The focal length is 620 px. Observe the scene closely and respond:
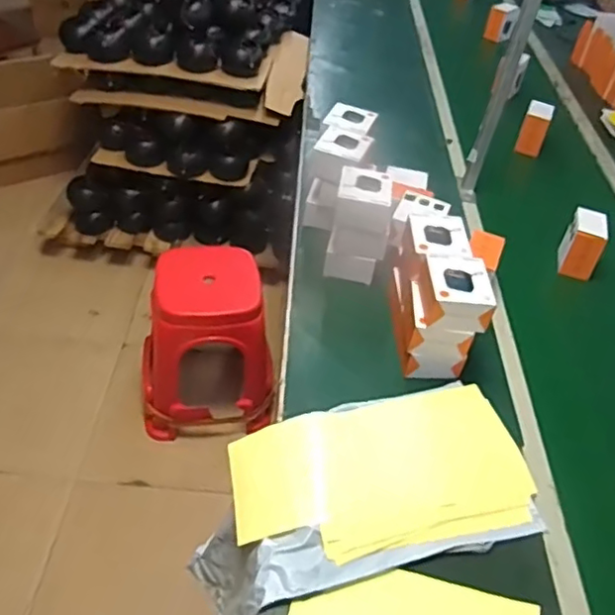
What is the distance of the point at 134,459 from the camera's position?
5.336 ft

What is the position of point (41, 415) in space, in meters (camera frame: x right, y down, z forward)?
(-0.736, 0.298, 1.717)

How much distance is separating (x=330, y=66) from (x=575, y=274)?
1.013 meters

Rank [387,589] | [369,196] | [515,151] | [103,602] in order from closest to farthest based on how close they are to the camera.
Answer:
[387,589] < [369,196] < [103,602] < [515,151]

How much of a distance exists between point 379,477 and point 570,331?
0.522 meters

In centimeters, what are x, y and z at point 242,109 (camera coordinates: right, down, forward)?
(-19.4, -58.7, 183.3)

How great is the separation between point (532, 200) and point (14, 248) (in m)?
1.644

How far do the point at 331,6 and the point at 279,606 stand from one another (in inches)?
81.24

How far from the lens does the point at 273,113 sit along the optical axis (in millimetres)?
1894

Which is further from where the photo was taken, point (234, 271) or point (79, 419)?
point (79, 419)

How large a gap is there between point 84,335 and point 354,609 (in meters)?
1.408

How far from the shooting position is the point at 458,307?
939mm

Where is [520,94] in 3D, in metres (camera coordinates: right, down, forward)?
(0.621, -0.621, 1.793)

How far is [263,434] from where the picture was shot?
92.8cm

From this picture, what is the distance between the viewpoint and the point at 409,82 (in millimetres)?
1798

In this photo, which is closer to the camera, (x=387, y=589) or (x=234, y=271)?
(x=387, y=589)

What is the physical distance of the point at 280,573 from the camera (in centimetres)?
77.1

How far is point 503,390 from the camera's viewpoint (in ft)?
3.404

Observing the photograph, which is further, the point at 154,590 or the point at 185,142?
the point at 185,142

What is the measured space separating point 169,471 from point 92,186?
3.076 feet

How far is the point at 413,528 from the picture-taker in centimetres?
84.5

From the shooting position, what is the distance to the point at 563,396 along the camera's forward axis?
109.9 cm

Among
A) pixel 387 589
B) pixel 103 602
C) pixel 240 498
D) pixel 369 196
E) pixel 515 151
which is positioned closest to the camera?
pixel 387 589
